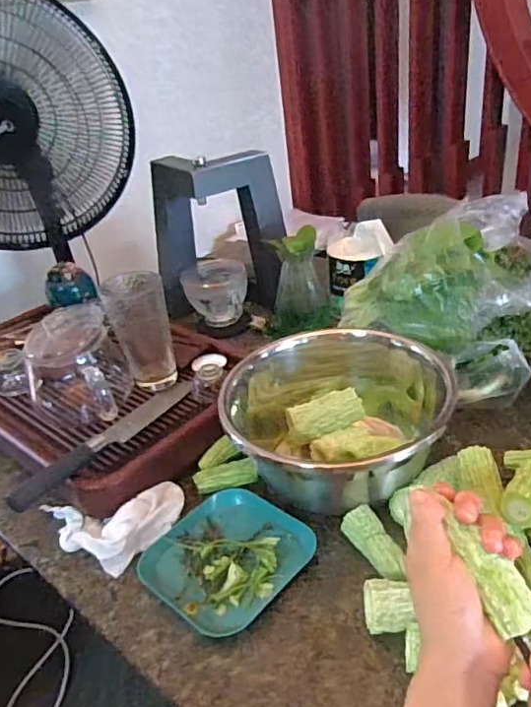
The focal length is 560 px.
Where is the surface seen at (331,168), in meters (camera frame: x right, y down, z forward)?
(0.242, -0.650, 2.012)

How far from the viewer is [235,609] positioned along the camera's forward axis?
510 mm

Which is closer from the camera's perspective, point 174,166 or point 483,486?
point 483,486

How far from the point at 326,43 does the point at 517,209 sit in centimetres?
132.6

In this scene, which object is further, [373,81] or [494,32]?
[373,81]

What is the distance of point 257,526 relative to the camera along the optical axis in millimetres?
594

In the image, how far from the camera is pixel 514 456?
560mm

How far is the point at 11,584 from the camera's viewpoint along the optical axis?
91.2cm

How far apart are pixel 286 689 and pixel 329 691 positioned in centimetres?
3.6

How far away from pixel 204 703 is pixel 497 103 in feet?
5.275

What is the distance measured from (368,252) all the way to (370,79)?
1.160 meters

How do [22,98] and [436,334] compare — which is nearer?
[436,334]

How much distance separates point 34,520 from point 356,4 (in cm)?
170.3

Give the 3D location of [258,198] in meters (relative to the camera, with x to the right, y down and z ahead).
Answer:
(-0.007, -0.254, 0.947)

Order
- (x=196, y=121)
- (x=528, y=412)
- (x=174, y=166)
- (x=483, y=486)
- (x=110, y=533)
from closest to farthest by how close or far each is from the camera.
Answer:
1. (x=483, y=486)
2. (x=110, y=533)
3. (x=528, y=412)
4. (x=174, y=166)
5. (x=196, y=121)

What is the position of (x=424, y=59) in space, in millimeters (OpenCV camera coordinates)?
(456, -830, 1600)

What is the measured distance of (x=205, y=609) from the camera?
0.516 m

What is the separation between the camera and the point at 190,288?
37.98 inches

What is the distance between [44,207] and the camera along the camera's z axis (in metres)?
1.219

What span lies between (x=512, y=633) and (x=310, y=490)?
26.9cm

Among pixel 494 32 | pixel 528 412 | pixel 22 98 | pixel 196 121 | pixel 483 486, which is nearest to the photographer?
pixel 483 486

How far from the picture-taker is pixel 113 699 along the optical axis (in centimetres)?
74.8

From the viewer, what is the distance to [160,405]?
0.732 m
